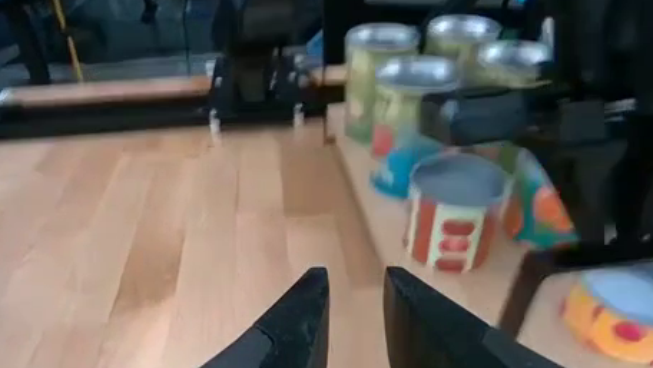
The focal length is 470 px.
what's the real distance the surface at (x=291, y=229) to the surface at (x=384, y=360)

15.7 centimetres

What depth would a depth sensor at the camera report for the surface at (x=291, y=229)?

43.0 centimetres

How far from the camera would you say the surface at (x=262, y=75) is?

58.0 centimetres

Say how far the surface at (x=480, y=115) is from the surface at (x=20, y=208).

45.8 centimetres

